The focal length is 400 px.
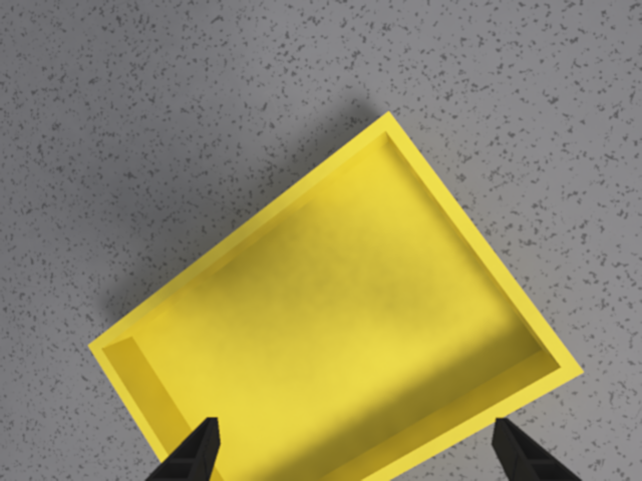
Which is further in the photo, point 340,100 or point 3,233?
point 3,233

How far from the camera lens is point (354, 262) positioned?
0.190 metres

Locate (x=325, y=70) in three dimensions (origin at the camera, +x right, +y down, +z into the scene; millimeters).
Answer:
(2, -81, 192)

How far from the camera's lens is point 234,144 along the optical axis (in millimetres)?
203

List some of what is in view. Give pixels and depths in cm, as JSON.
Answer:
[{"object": "tray", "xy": [337, 329], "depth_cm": 19.3}]

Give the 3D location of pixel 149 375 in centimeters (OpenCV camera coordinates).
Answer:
(-9.0, 7.1, 21.1)

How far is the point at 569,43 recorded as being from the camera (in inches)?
6.66

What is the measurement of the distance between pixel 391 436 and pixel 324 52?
18.5 centimetres

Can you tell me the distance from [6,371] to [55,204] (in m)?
0.106

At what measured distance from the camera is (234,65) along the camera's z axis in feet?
0.660

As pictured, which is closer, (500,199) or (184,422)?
(500,199)

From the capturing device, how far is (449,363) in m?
0.183

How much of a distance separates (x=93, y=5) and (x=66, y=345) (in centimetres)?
18.8

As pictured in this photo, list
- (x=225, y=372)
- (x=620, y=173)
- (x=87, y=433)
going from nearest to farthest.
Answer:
(x=620, y=173) < (x=225, y=372) < (x=87, y=433)

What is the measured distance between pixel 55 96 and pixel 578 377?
0.299 metres

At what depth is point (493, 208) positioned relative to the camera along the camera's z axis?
0.178 m

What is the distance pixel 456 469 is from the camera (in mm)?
187

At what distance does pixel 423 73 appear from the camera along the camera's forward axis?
182 mm
